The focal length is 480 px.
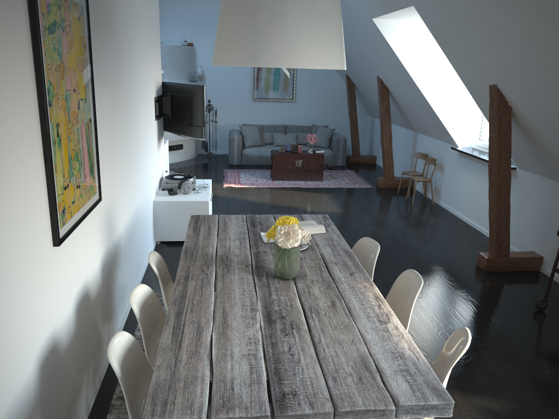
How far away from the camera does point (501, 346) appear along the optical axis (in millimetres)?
3619

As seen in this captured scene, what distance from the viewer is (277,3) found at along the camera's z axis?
2.16 m

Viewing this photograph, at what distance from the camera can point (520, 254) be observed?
5.06 m

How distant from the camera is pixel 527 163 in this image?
5.14 m

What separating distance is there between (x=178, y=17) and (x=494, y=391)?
9452mm

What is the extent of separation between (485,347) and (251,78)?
8.37 meters

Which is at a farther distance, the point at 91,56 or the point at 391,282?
the point at 391,282

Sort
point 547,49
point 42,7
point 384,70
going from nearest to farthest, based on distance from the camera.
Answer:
1. point 42,7
2. point 547,49
3. point 384,70

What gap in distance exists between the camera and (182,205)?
5.35m

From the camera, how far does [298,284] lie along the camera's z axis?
2.72 meters

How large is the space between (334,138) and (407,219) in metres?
3.80

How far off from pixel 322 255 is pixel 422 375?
1312 millimetres

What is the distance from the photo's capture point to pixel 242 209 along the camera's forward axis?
22.6 ft

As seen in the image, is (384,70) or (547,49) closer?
(547,49)

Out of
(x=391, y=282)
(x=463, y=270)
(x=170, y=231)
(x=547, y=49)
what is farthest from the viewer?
(x=170, y=231)

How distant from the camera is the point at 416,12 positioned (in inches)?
213

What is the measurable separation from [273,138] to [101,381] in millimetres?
7772

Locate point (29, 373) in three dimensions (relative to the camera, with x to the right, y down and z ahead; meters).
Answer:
(-1.01, 0.67, 1.97)

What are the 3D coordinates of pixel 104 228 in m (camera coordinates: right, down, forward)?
(-1.15, 0.13, 3.18)

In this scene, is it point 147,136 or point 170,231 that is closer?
point 147,136

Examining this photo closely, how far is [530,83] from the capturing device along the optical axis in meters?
3.93

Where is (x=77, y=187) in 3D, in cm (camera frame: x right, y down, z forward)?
(-105, -11, 251)

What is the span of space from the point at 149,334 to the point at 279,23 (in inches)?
68.0
